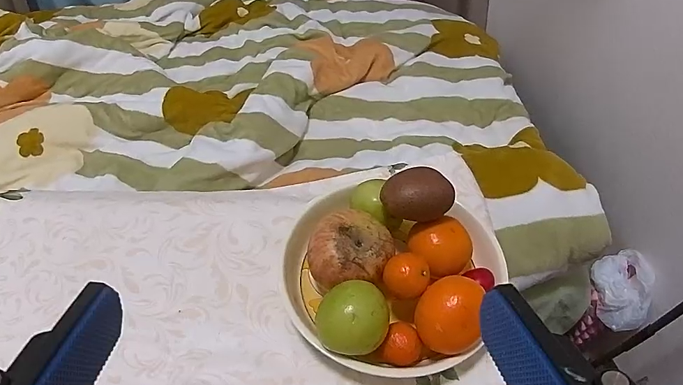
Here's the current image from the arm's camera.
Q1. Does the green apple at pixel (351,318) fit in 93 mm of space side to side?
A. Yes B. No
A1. A.

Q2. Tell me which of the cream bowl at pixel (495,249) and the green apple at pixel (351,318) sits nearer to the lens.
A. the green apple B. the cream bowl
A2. A.

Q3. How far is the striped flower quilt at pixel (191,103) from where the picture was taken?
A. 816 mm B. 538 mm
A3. A.

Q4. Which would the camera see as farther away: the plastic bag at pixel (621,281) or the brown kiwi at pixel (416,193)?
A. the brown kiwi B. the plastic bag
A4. B.

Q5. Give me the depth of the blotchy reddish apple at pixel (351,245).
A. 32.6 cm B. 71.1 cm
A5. A.

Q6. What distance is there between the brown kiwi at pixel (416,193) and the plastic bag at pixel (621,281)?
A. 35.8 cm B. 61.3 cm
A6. B.

